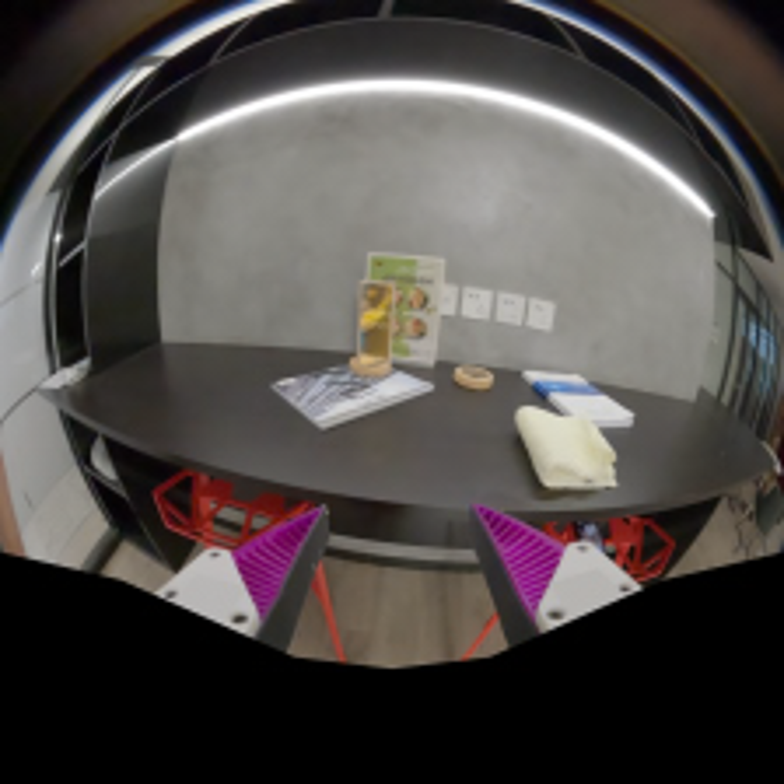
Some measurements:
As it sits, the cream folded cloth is 2 in tall.
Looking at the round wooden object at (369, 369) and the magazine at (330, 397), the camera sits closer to the magazine.
